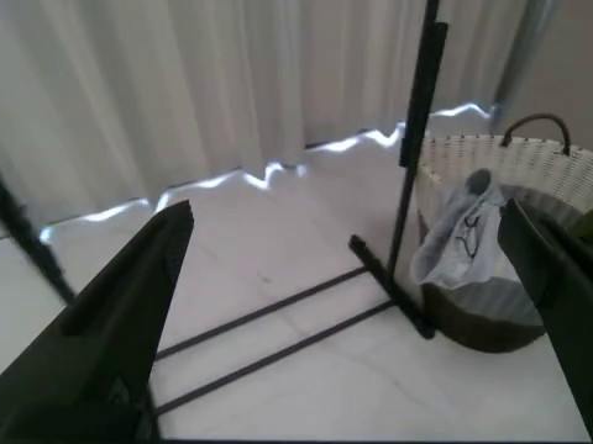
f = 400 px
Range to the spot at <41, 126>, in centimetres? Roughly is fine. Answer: About 119cm
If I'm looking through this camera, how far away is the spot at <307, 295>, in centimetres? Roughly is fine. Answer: About 117cm
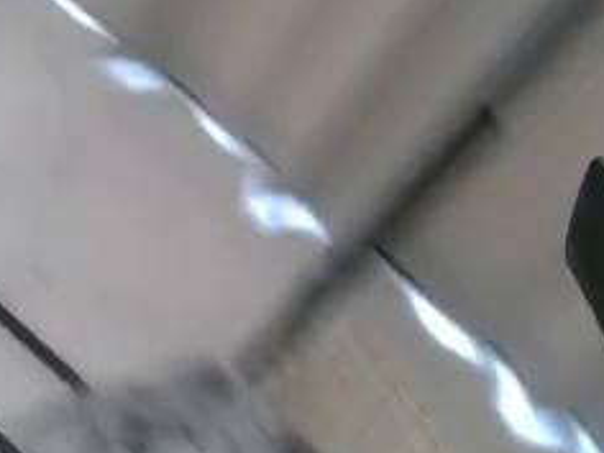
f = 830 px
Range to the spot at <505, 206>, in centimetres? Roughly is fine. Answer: About 144cm
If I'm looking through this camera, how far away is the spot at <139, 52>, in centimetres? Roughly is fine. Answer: About 163cm
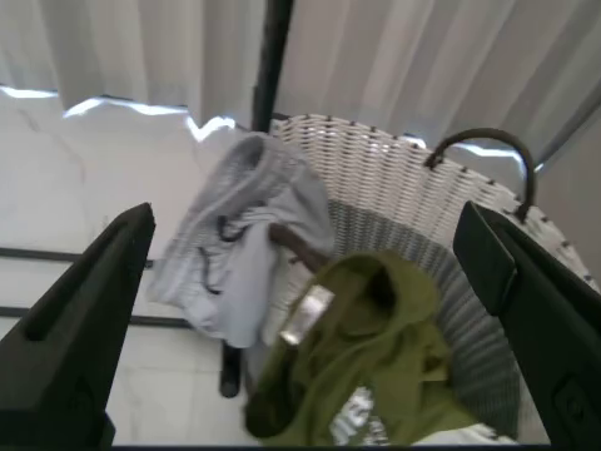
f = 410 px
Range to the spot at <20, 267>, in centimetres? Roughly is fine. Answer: About 81cm
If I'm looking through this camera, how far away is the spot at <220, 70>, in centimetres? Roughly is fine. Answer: About 119cm
